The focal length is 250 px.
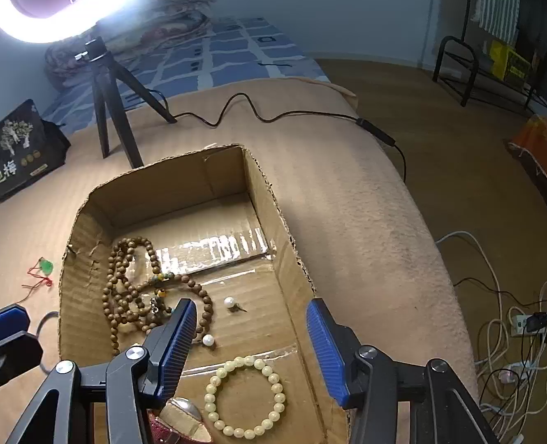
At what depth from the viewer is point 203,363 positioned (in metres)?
0.164

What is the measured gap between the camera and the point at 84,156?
0.344 metres

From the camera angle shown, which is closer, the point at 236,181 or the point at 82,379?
the point at 82,379

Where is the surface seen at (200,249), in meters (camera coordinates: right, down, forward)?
(-0.065, 0.024, 0.218)

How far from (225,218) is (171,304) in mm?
93

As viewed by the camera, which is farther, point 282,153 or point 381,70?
point 381,70

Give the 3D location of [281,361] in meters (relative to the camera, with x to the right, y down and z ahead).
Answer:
(0.007, 0.100, 0.162)

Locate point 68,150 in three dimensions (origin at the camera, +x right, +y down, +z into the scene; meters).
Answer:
(-0.402, -0.153, 0.366)

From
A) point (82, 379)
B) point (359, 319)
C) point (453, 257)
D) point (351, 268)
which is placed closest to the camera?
point (82, 379)

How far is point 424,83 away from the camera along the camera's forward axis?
121.0cm

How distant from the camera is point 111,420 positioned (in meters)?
0.038

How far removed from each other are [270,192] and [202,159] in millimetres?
79

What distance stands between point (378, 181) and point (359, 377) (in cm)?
24.9

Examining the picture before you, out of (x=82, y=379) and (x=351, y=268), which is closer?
(x=82, y=379)

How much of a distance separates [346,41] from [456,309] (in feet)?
5.438

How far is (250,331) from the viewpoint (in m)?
0.179

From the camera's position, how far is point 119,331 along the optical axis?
0.176 metres

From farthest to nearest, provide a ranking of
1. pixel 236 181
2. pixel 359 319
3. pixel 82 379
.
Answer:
1. pixel 236 181
2. pixel 359 319
3. pixel 82 379

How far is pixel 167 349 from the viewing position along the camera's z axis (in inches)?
2.84

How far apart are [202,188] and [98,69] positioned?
0.212m

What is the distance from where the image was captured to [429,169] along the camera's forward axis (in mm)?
763

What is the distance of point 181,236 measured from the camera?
8.95 inches

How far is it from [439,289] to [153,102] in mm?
433
